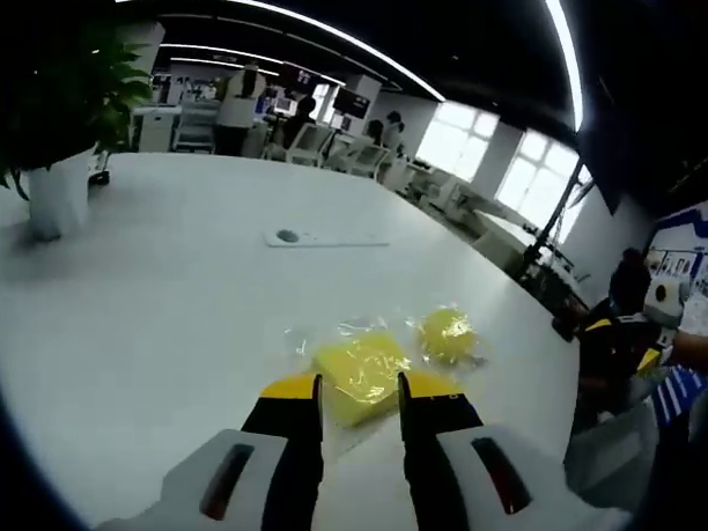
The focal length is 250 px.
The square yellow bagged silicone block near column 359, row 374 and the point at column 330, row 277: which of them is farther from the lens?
point at column 330, row 277

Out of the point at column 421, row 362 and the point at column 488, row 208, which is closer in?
point at column 421, row 362

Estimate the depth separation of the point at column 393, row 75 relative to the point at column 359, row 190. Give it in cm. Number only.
366.0

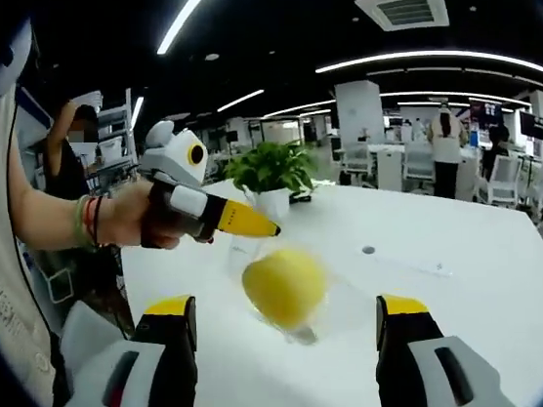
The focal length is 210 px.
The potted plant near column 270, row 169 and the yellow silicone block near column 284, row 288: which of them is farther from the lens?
potted plant

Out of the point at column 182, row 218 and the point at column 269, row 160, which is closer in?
point at column 182, row 218

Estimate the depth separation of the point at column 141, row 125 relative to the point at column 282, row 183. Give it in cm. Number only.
372.3

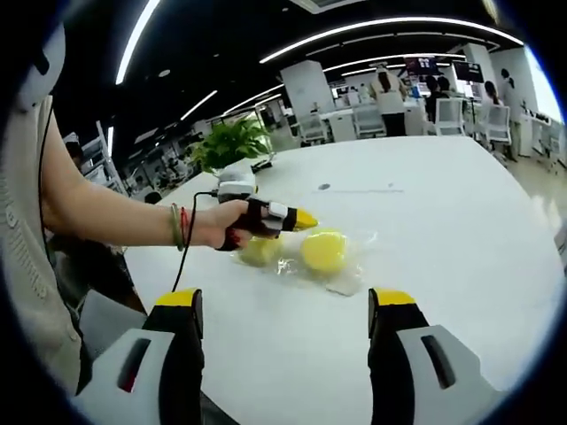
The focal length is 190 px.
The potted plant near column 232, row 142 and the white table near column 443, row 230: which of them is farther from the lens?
potted plant

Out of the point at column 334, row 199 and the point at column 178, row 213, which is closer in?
point at column 178, row 213

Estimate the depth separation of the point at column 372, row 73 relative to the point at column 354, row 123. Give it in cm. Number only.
161.9

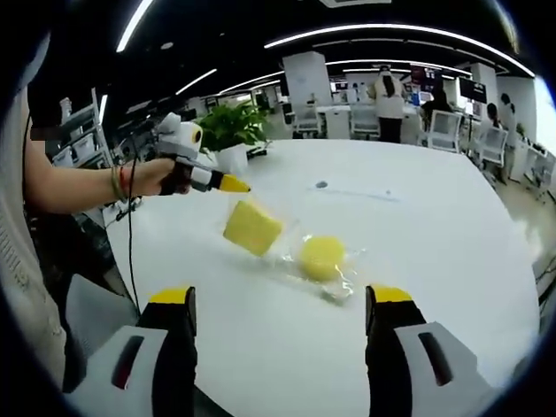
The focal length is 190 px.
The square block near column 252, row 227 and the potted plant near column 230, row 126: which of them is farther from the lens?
potted plant

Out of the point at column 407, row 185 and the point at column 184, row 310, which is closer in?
point at column 184, row 310

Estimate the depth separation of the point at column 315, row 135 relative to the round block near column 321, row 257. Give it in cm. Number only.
288.2

